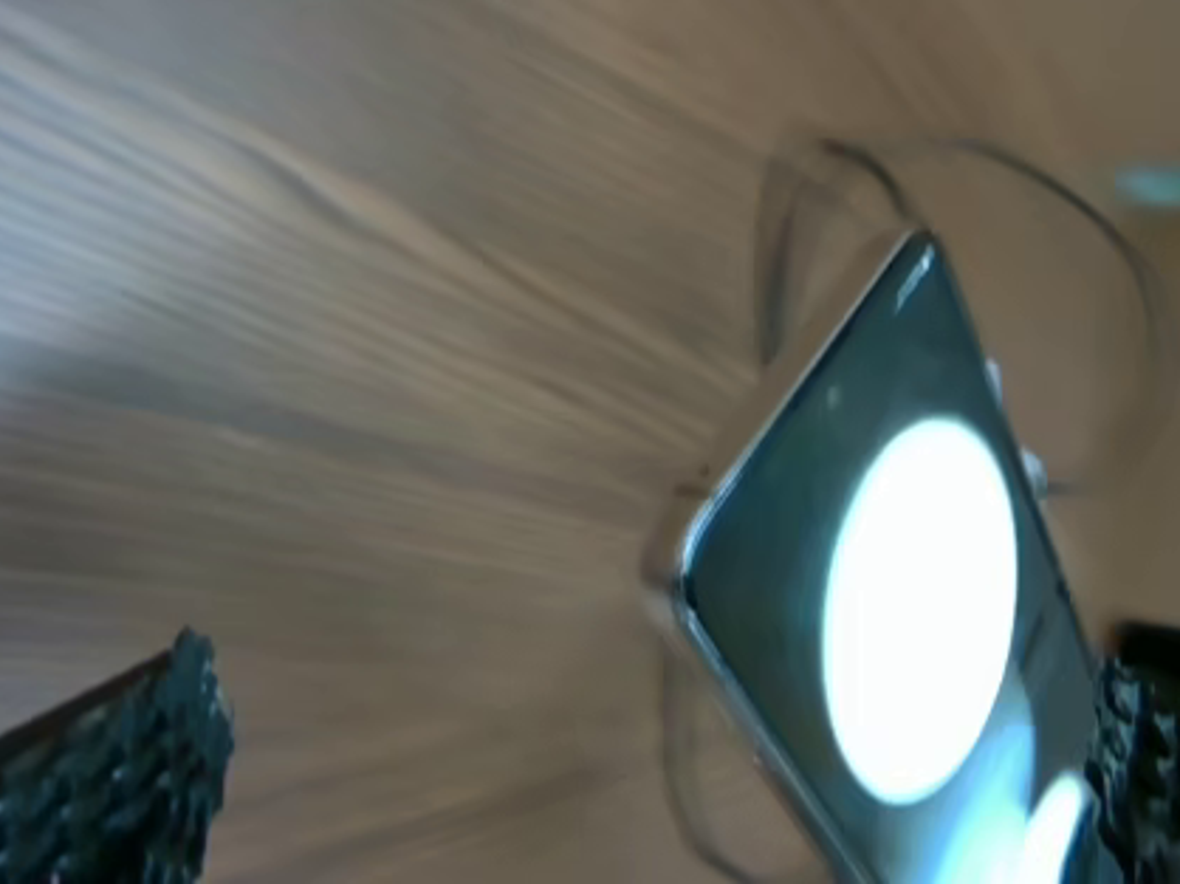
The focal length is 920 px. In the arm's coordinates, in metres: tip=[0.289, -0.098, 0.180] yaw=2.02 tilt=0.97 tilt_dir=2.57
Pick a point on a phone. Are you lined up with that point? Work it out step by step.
Phone: pixel (862, 600)
Spot straight below the gripper: (28, 509)
Offset right in the image ≈ 0.046 m
Offset up in the image ≈ 0.002 m
Image right, in the arm's axes = (cos(yaw), sin(yaw)) = (cos(2.02), sin(2.02)) = (-0.434, 0.901)
Image up, in the arm's axes = (-sin(yaw), cos(yaw)) = (-0.901, -0.434)
Move = offset right * image right + offset up * image up = 0.046 * (-0.434, 0.901) + 0.002 * (-0.901, -0.434) = (-0.022, 0.041) m
New position = tip + move = (0.289, -0.098) + (-0.022, 0.041) = (0.267, -0.057) m
Distance to move = sqrt((-0.022)^2 + 0.041^2) = 0.047 m
Lined up (within 0.02 m)? 0.047 >= 0.02, so no
